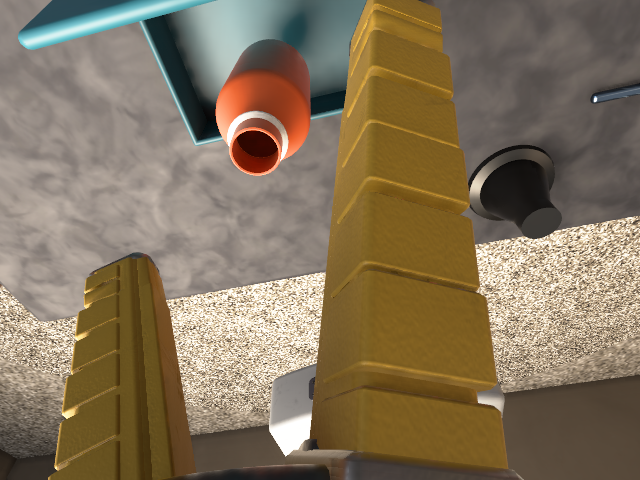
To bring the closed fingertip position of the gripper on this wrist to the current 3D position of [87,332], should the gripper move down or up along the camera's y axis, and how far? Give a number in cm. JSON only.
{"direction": "down", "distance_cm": 3.0}

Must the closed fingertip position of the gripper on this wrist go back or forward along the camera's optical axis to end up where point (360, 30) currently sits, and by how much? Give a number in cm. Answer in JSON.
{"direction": "back", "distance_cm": 5.5}

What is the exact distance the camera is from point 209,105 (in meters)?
0.346

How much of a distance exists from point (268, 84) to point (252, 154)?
5.2cm

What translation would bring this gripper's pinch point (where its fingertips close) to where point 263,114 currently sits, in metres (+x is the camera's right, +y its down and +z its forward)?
(-0.024, -0.060, 0.053)

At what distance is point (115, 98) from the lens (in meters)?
0.348

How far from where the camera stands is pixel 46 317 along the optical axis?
1.725ft

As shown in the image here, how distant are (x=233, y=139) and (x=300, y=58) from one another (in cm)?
11.7

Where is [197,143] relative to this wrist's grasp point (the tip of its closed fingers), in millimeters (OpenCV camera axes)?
(-99, -78, 183)

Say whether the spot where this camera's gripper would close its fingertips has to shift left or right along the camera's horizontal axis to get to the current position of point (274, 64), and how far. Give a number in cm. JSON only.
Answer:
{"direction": "left", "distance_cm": 2.2}

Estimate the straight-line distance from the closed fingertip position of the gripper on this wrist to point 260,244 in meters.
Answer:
0.322

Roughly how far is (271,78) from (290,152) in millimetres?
42

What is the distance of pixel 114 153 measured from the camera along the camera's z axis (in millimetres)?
381

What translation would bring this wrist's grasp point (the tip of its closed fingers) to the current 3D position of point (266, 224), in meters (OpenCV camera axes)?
(-0.057, -0.015, 0.298)

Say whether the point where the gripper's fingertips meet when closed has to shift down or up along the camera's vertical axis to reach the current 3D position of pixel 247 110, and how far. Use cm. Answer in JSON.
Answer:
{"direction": "up", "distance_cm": 6.5}

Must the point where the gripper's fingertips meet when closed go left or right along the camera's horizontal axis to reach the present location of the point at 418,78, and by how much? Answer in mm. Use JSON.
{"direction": "right", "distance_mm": 22}

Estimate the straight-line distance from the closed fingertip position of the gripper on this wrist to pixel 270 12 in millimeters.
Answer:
241

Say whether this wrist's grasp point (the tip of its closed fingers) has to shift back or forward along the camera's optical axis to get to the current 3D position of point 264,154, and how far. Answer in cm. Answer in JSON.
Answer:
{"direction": "forward", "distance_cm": 10.9}

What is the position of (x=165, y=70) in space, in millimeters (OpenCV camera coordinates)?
(-116, -127, 288)

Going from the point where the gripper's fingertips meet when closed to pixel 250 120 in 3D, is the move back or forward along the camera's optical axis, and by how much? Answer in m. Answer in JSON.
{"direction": "forward", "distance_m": 0.051}
